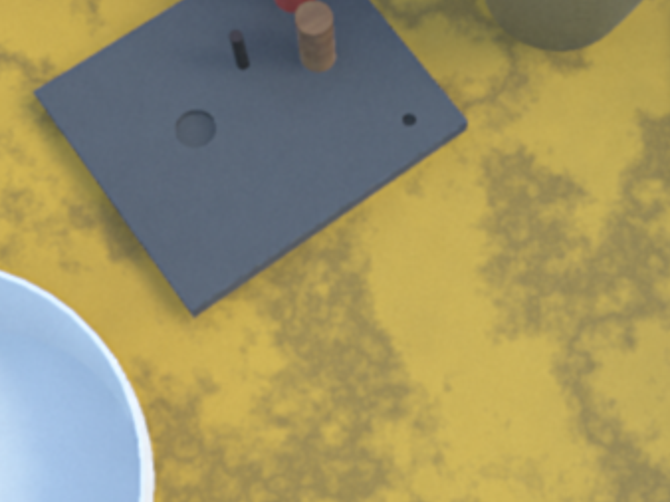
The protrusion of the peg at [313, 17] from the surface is 0.027 m.
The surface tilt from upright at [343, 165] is 90°.
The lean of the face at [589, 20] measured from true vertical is 9°.
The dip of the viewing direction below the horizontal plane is 73°.
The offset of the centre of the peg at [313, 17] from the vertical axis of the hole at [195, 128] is 0.047 m.
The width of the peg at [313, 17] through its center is 0.012 m.
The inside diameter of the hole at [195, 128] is 0.013 m.
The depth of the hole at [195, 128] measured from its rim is 0.003 m.
